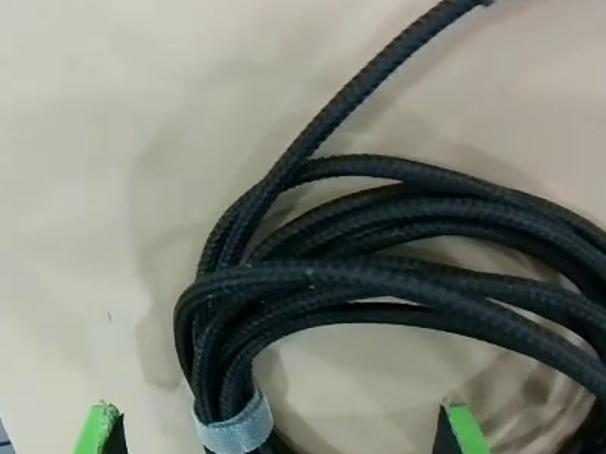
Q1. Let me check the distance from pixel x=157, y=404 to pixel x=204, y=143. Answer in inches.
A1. 3.3

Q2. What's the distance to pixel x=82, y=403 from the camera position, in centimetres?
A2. 16.1

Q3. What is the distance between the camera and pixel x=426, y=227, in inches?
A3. 4.3

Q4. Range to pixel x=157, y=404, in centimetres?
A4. 15.5

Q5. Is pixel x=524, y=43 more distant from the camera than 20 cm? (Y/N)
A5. N

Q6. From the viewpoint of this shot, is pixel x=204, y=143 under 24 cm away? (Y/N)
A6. Y

